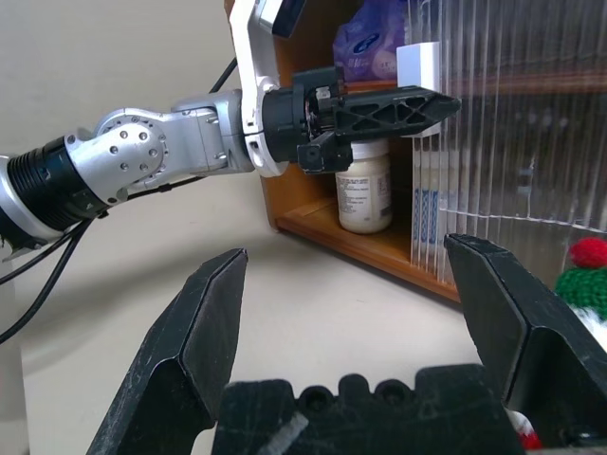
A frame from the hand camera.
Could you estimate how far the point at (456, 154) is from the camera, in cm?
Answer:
The point at (456, 154) sits 23.6 cm from the camera.
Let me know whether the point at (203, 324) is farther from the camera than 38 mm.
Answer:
Yes
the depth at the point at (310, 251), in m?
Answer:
From the lens, the point at (310, 251) is about 0.399 m away.
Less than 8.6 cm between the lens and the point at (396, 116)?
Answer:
No
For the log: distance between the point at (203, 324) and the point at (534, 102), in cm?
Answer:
Measured in 3D, the distance from the point at (203, 324) to the point at (534, 102) is 20.5 cm.
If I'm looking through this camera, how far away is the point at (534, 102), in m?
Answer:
The depth of the point at (534, 102) is 0.195 m.
